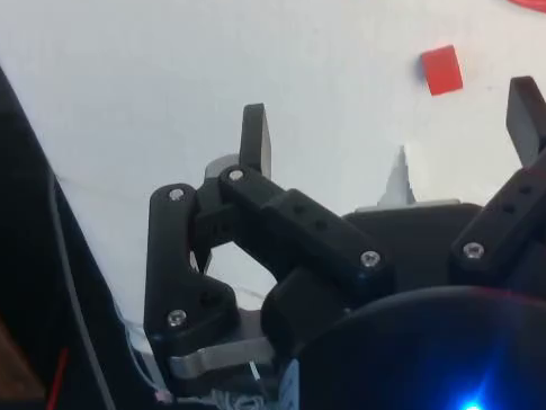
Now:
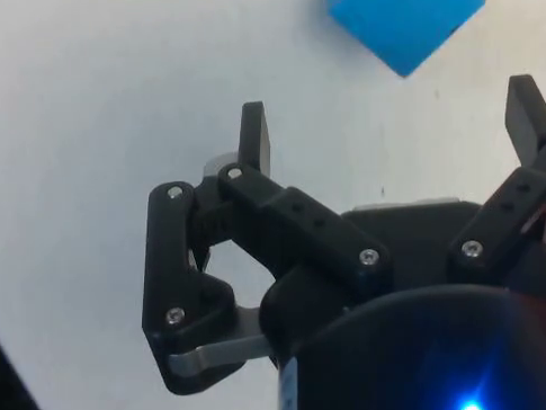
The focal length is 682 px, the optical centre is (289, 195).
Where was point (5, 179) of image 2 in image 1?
out of view
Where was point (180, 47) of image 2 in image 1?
out of view
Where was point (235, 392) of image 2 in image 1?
[169, 63]
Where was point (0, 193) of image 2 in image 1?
out of view
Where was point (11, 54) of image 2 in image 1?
out of view
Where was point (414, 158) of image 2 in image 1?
out of view
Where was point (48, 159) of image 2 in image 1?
out of view
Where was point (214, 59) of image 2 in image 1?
out of view
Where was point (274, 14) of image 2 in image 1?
out of view
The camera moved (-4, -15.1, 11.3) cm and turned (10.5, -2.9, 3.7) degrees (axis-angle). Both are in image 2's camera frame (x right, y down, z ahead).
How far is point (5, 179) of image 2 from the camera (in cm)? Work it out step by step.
In image 1: out of view, so can't triangulate
Depth ≈ 42.3 cm
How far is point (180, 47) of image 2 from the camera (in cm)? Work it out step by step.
In image 1: out of view, so can't triangulate
Depth ≈ 37.1 cm
